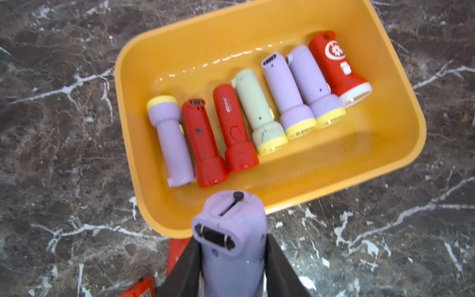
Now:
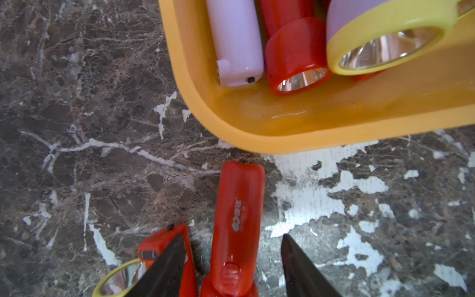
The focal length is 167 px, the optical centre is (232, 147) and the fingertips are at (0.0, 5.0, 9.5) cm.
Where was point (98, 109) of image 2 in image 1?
[91, 203]
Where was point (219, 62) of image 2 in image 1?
[167, 179]
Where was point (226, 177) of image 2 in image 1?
[172, 243]
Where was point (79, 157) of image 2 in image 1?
[76, 238]
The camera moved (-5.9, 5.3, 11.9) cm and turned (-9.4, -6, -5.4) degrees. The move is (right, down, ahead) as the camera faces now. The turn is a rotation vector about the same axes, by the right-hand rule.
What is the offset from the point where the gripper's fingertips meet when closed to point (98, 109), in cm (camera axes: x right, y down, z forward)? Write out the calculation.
Match in image 1: (91, 203)
Lens distortion: small, but non-square pixels can throw off triangulation
Depth by eye ≈ 16.7 cm
Right of the camera ≈ -13.4 cm
Down from the camera ≈ -3.5 cm
From the fingertips = (right, down, depth) - fingertips = (-13.4, -3.5, 16.7) - (0.0, 5.0, 9.5) = (-13.4, -8.5, 7.2) cm
Between the fingers? no
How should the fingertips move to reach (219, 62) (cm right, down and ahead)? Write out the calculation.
Match in image 1: (167, 179)
Lens distortion: small, but non-square pixels can throw off triangulation
Depth by eye ≈ 12.3 cm
Right of the camera ≈ -1.0 cm
Down from the camera ≈ -5.8 cm
From the fingertips = (right, down, depth) - fingertips = (-1.0, -5.8, 12.3) - (0.0, 5.0, 9.5) = (-1.0, -10.8, 2.8) cm
Between the fingers? no
